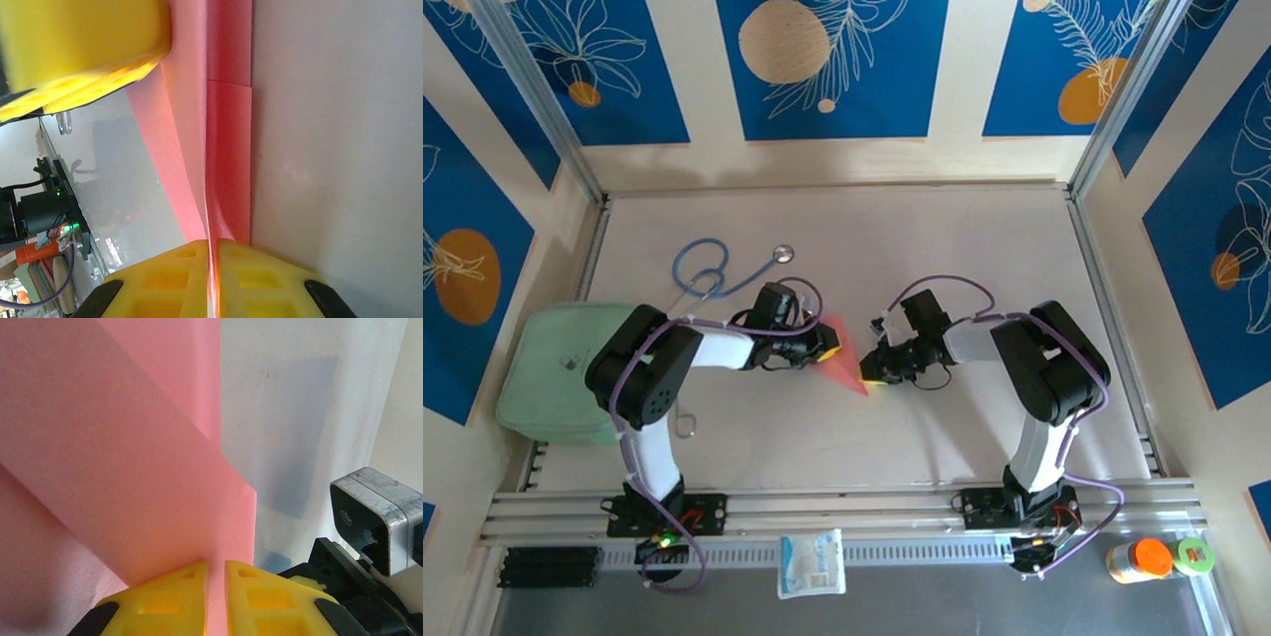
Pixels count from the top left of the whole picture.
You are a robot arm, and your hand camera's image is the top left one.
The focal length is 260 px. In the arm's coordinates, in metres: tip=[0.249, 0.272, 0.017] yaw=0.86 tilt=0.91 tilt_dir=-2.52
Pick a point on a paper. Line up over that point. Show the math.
Paper: pixel (228, 132)
Spot straight below the gripper: (228, 244)
Gap right in the picture ≈ 0.003 m
Gap up in the picture ≈ 0.043 m
Picture right, in the arm's axes = (cos(yaw), sin(yaw)) = (cos(0.86), sin(0.86)) = (0.652, 0.758)
Picture up, in the arm's axes = (-sin(yaw), cos(yaw)) = (-0.758, 0.652)
Move = gap right * picture right + gap up * picture up = 0.003 * (0.652, 0.758) + 0.043 * (-0.758, 0.652) = (-0.031, 0.030) m
New position = tip + move = (0.249, 0.272) + (-0.031, 0.030) = (0.218, 0.302) m
Length of the move = sqrt((-0.031)^2 + 0.030^2) = 0.043 m
Lined up before the move (within 0.02 m)? 0.043 >= 0.02, so no
